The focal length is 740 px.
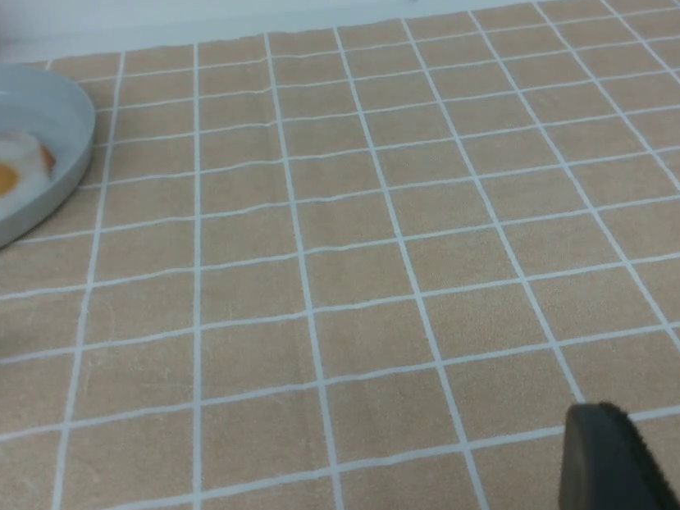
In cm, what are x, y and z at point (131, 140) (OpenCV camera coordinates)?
(-11.8, -6.5, 43.5)

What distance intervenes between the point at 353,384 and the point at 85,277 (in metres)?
0.14

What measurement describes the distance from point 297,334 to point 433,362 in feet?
0.19

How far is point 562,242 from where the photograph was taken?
0.34 m

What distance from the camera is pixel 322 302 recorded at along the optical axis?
1.060 ft

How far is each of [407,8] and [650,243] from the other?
287mm

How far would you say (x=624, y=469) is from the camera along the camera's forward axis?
8.7 centimetres

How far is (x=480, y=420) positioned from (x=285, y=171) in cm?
18.5

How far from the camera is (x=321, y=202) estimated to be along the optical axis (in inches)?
14.87

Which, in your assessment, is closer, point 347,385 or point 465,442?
point 465,442

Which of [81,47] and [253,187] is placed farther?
[81,47]

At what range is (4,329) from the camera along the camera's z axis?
0.33 meters

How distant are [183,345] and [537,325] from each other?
14.7cm

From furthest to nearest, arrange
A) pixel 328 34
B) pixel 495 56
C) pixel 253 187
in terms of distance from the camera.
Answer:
pixel 328 34 > pixel 495 56 > pixel 253 187

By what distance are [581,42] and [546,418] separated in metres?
0.30

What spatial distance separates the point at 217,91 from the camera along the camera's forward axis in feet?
1.54

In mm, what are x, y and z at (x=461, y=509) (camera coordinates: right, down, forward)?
(41, 85, 245)

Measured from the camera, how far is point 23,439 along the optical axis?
0.28 meters

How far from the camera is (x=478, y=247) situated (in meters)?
0.34

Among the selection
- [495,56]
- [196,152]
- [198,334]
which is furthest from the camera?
[495,56]

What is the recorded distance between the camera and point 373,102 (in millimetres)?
448

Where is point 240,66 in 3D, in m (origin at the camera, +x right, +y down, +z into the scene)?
(-0.064, -0.122, 0.493)

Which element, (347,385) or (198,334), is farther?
(198,334)
